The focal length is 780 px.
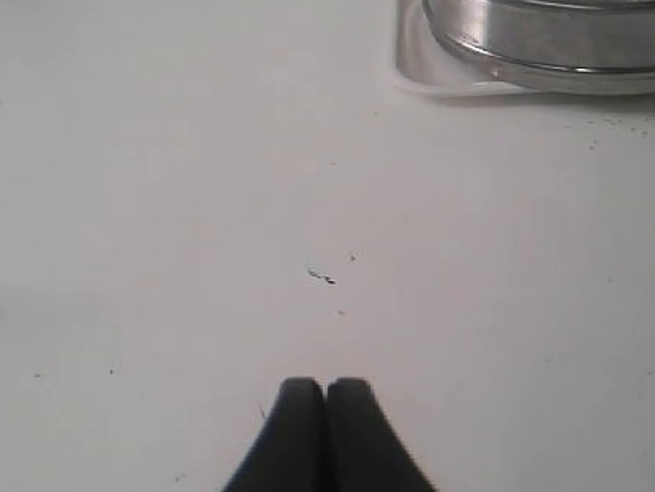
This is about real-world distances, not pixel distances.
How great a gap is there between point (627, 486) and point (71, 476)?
18.0 centimetres

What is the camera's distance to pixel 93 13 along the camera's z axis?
0.540 m

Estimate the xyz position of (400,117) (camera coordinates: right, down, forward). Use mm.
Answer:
(38, -67, 407)

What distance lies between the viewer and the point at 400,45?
1.468ft

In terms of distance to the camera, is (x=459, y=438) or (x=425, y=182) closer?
(x=459, y=438)

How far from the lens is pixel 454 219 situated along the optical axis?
34.4 cm

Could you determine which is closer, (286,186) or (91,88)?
(286,186)

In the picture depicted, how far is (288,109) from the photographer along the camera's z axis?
1.393 feet

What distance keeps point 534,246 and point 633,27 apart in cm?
10.9

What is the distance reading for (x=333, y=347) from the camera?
0.299 metres

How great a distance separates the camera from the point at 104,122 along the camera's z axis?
17.19 inches

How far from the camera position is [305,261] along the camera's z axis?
335mm

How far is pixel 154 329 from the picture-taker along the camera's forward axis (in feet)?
1.037

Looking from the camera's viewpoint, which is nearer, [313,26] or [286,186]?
[286,186]

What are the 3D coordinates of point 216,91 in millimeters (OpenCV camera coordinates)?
(-64, -88, 447)

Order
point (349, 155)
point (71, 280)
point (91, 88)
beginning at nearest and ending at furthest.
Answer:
point (71, 280) → point (349, 155) → point (91, 88)

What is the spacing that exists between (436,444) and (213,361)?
0.091m

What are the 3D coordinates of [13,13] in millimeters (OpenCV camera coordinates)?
(-223, -166, 556)

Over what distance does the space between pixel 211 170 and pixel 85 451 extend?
16.2 centimetres

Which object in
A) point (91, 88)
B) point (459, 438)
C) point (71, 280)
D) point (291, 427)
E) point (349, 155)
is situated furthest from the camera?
point (91, 88)

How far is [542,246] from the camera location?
32.6 centimetres

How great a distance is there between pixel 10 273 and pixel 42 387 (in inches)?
2.87

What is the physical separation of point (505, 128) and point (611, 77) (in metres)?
0.053
